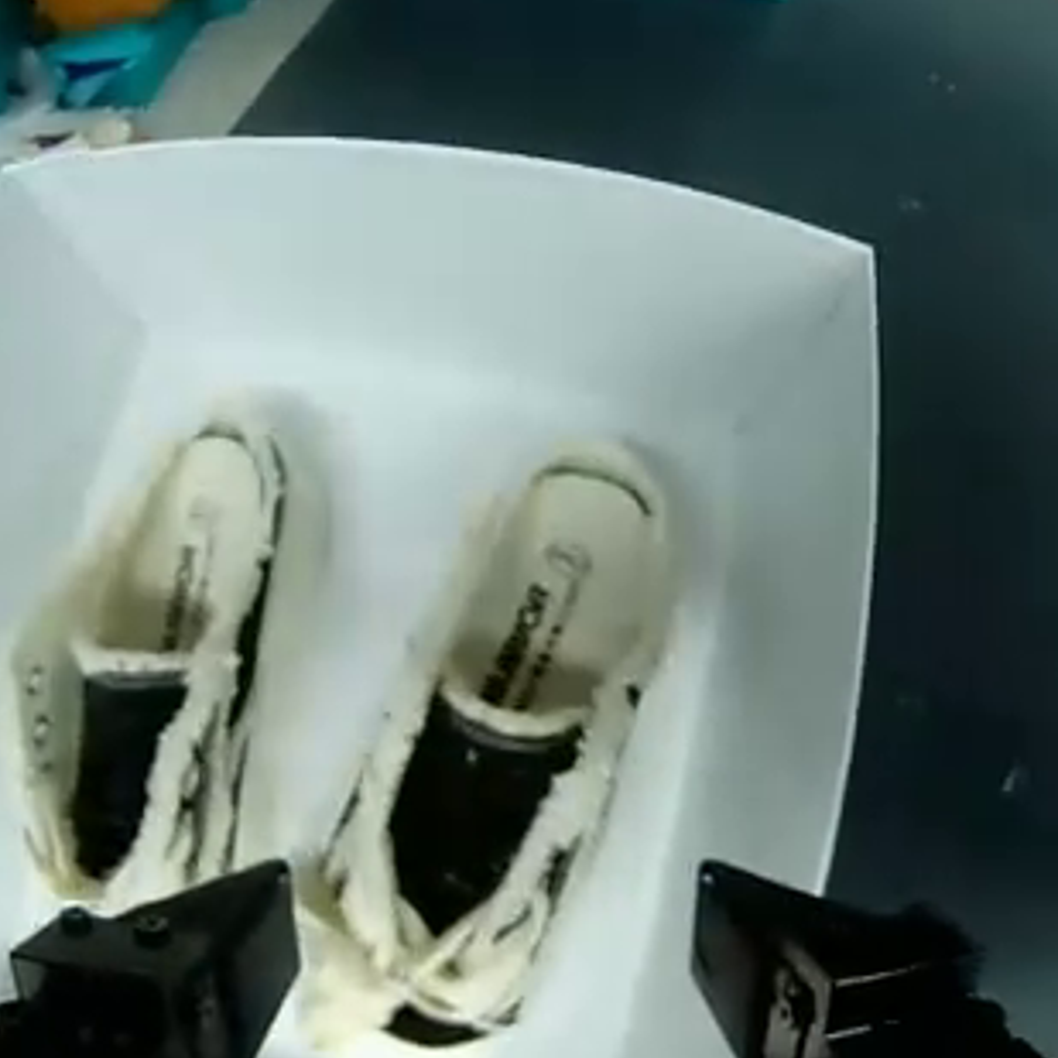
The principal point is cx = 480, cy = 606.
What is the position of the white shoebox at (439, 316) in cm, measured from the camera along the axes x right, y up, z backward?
[-2.5, 12.1, -26.5]
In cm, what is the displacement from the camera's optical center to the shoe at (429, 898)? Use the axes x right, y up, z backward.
[-2.4, -8.7, -22.0]
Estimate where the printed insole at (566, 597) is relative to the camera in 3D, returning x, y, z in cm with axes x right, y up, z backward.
[2.2, 1.0, -26.3]
